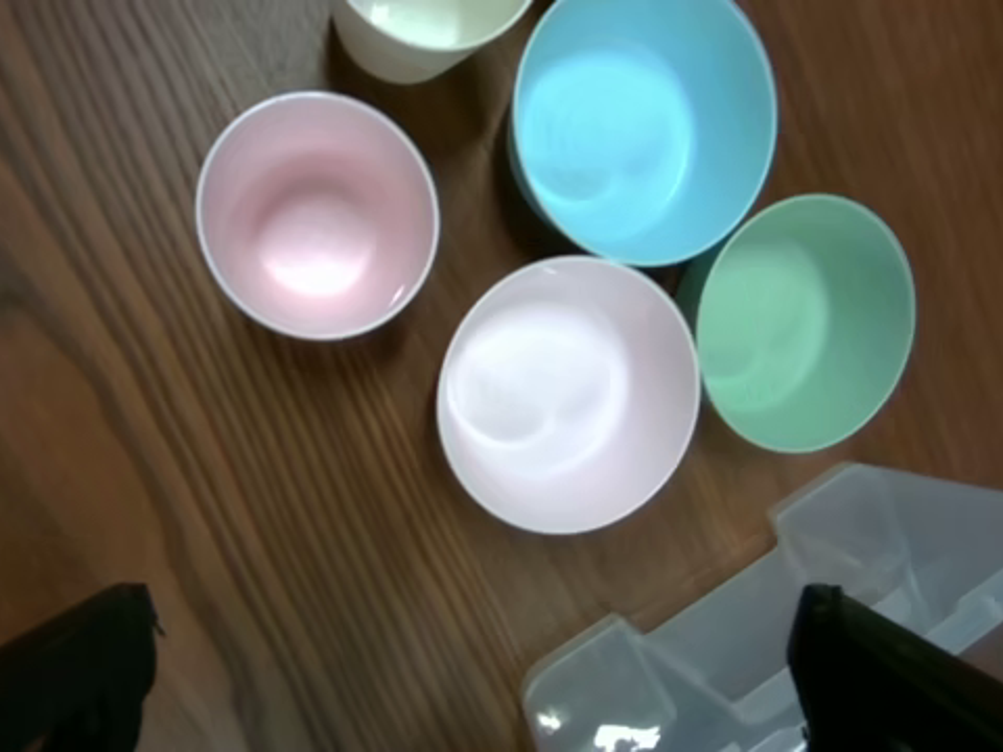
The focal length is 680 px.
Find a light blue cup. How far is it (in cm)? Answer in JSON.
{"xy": [646, 101], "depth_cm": 32.2}
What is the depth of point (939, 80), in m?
0.366
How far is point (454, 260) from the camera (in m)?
0.313
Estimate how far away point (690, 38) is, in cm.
29.8
